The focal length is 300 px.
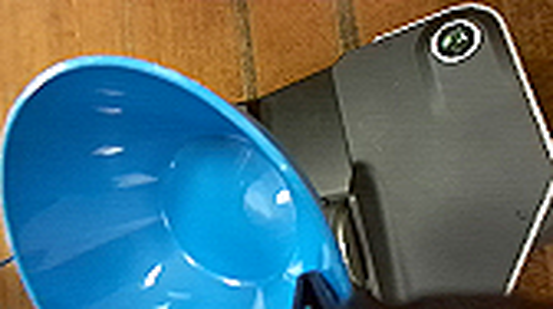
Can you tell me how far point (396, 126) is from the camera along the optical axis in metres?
0.426

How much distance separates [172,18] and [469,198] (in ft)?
3.659

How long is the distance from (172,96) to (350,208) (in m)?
0.327

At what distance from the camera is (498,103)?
1.191ft

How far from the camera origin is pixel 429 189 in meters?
0.397

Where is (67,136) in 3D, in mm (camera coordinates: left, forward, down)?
(108, 154, -10)

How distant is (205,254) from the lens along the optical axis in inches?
7.52

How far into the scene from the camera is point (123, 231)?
0.180 metres

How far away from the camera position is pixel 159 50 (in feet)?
3.772

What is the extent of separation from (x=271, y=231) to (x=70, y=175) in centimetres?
11.5

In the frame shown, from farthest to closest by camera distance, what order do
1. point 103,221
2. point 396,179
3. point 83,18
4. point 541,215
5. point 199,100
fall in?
point 83,18, point 396,179, point 541,215, point 103,221, point 199,100

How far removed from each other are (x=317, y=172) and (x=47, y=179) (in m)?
0.413

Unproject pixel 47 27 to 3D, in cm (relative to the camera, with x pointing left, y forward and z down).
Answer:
(126.6, 165.1, -70.8)

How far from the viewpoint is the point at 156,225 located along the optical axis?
19.2 centimetres

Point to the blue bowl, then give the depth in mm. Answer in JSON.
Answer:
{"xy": [149, 189], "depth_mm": 187}

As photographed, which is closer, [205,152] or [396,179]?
[205,152]

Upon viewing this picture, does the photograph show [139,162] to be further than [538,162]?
No

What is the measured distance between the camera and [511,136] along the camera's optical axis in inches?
13.95
